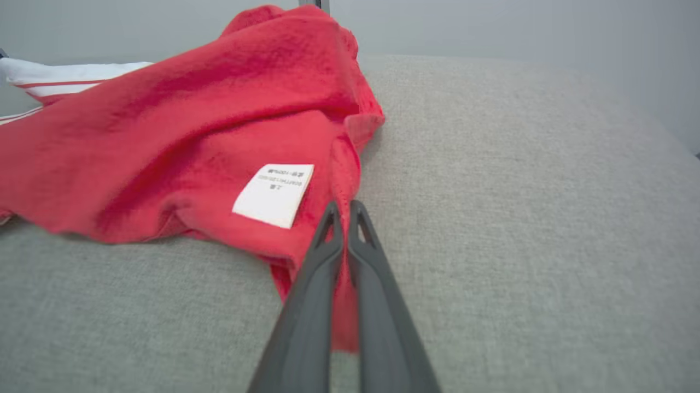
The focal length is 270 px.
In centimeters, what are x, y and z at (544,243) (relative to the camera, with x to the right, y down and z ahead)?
(10.8, 2.8, 14.6)

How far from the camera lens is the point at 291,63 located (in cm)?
17.3

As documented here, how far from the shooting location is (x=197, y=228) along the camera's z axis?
143 mm

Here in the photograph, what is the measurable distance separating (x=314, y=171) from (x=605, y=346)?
15.8cm

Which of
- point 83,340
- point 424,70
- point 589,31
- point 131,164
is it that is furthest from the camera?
point 589,31

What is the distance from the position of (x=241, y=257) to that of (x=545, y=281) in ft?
0.515

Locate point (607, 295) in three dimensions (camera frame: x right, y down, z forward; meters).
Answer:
(0.127, 0.051, 0.127)

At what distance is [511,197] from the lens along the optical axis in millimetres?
166

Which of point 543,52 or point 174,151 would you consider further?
point 543,52

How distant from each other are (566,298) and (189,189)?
20.8 cm

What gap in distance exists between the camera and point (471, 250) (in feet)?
0.469

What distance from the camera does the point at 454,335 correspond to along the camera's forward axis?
4.63 inches

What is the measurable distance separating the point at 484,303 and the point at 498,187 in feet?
0.259

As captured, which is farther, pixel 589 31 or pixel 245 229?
pixel 589 31

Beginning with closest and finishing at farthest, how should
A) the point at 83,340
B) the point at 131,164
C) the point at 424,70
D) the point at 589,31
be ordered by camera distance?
the point at 83,340
the point at 131,164
the point at 424,70
the point at 589,31

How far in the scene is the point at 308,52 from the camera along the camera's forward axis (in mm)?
172

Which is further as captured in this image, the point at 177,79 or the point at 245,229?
the point at 177,79

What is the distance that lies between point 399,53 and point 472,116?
0.445 meters

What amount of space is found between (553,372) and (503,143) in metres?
0.149

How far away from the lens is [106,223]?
150mm

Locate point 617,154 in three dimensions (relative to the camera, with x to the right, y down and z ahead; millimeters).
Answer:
(205, -30, 196)

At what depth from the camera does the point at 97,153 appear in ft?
0.516

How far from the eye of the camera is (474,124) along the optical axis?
0.217 m
